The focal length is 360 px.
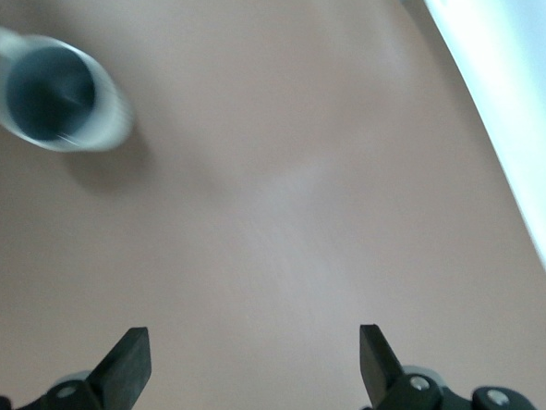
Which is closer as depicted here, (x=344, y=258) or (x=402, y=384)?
(x=402, y=384)

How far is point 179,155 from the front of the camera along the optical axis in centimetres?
39.6

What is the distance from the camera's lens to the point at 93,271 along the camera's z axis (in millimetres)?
392

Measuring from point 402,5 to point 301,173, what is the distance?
23.8 centimetres

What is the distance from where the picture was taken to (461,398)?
10.5cm

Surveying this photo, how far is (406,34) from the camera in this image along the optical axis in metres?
0.43

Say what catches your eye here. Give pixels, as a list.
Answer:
- cup (56, 93)

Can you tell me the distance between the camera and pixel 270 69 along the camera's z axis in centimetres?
40.4

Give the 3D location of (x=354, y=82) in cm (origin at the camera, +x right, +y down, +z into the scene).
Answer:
(9.7, -14.6, 42.3)

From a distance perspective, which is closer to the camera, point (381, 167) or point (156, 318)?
point (156, 318)

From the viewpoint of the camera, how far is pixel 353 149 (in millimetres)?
433

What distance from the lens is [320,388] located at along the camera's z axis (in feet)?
1.50

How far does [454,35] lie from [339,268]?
31.9cm

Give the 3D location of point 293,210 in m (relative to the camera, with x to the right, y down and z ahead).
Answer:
(0.024, 0.007, 0.428)

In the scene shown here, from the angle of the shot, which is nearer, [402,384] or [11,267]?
[402,384]

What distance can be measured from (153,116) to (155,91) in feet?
0.09

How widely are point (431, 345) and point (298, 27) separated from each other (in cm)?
44.5

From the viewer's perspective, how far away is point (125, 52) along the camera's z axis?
376mm
